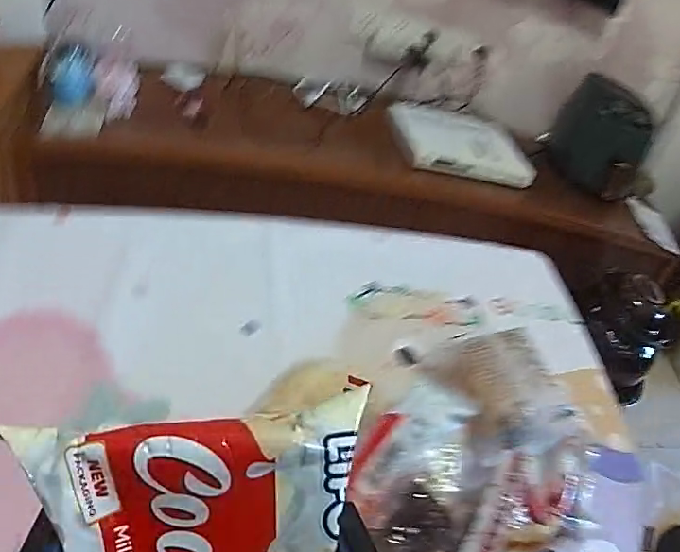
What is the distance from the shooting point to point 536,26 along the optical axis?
143.5 cm

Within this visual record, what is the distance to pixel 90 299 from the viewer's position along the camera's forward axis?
410 millimetres

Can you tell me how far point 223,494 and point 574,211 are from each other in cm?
148.6

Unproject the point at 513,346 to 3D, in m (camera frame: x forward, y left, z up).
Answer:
(0.435, -0.135, -0.049)

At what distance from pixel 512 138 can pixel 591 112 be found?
26.4 cm

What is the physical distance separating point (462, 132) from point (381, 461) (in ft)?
4.026

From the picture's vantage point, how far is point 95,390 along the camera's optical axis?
14.03 inches

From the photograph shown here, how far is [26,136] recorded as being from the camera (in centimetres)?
103.6

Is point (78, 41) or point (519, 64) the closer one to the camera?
point (78, 41)

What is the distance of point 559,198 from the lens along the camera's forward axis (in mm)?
1437

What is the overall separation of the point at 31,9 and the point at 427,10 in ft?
3.104

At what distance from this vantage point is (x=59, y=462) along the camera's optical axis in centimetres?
8.7

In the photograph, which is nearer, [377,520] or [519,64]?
[377,520]

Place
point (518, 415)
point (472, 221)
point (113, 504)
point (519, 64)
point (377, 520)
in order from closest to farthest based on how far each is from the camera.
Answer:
point (113, 504)
point (377, 520)
point (518, 415)
point (472, 221)
point (519, 64)

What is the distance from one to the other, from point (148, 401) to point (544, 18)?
150.0cm

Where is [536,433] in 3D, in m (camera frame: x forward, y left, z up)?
(0.399, -0.148, -0.107)

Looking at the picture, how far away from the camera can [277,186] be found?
1205mm

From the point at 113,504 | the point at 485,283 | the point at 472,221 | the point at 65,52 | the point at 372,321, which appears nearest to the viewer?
the point at 113,504

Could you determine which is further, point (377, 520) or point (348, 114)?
point (348, 114)

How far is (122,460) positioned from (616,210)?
1.672m

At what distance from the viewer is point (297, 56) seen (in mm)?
1424

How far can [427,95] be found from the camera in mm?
1553

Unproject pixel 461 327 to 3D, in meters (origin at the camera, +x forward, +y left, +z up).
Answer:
(0.504, -0.107, -0.042)
